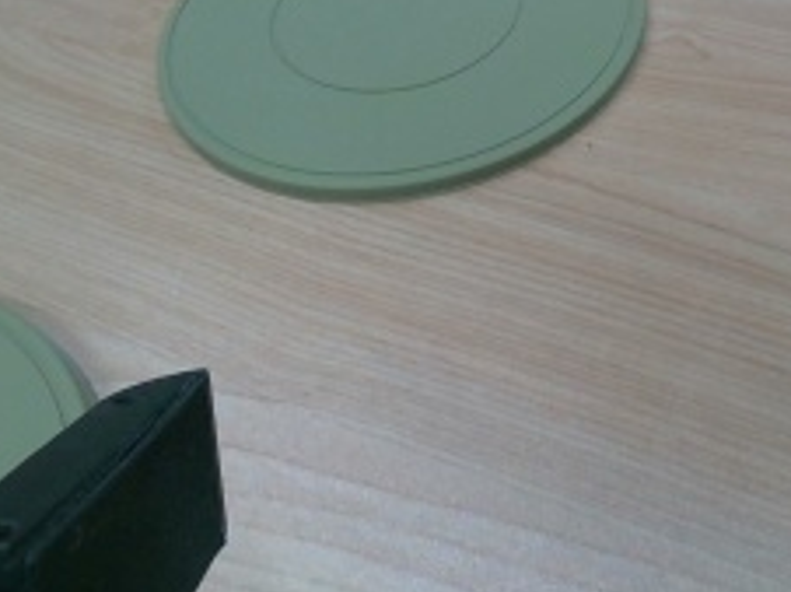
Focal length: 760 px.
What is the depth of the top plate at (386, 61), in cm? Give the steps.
Real size ~ 15.2 cm
Edges: (162, 64), (628, 64)
Size in pixels = 628 - 162 = 466 px
Depth = focal length * real size / size in pixels = 760 * 15.2 / 466 = 24.8 cm
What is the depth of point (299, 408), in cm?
18.0
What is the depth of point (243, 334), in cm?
19.2
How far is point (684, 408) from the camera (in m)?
0.170
